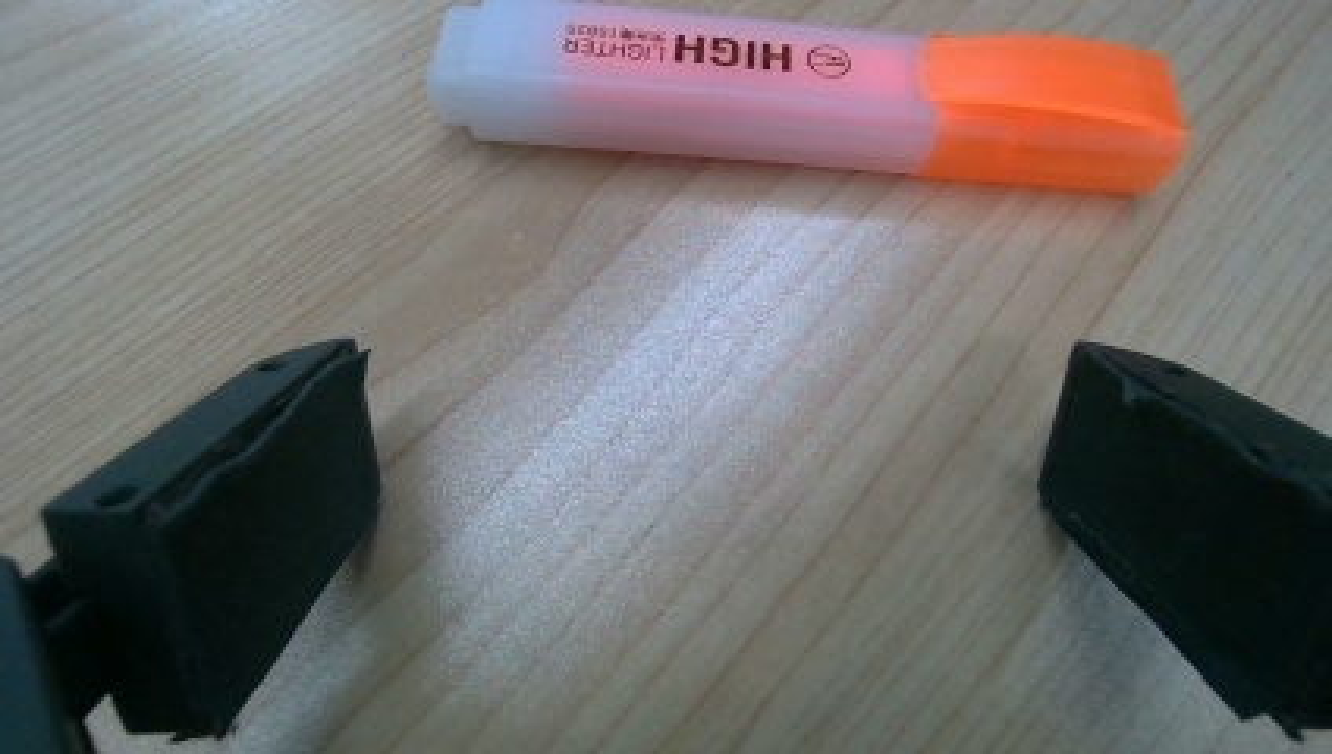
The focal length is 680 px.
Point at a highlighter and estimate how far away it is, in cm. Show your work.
Pixel: (808, 98)
Opposite edges: (433, 59), (1181, 124)
Size in the image = √((1181 - 433)² + (124 - 59)²) = 751 px
True size ≈ 11.7 cm
Distance = focal length × true size / size in the image = 680 × 11.7 / 751 = 10.6 cm
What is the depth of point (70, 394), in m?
0.10
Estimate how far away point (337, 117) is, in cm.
11.9
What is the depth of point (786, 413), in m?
0.10
